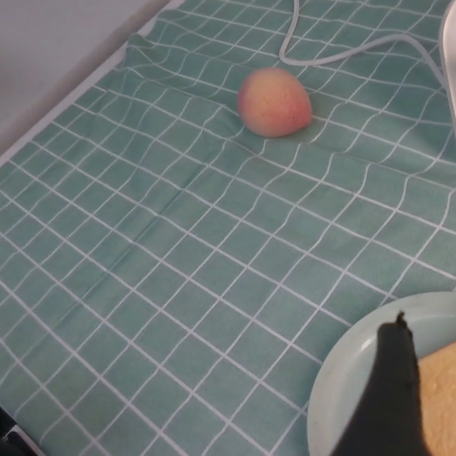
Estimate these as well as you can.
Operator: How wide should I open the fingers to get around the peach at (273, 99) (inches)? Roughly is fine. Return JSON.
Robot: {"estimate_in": 3}
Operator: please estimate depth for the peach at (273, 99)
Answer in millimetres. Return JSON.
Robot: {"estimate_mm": 668}
